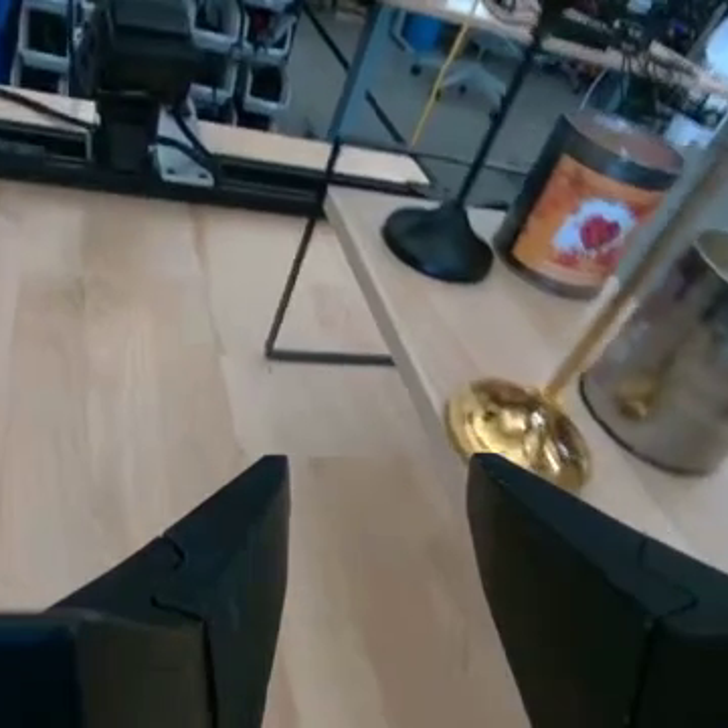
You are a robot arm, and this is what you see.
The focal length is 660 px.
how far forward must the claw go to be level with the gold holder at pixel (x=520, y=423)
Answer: ~151 mm
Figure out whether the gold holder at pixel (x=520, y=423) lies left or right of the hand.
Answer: right
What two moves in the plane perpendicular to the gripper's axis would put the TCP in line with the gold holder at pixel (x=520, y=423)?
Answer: right 75 mm, then down 62 mm
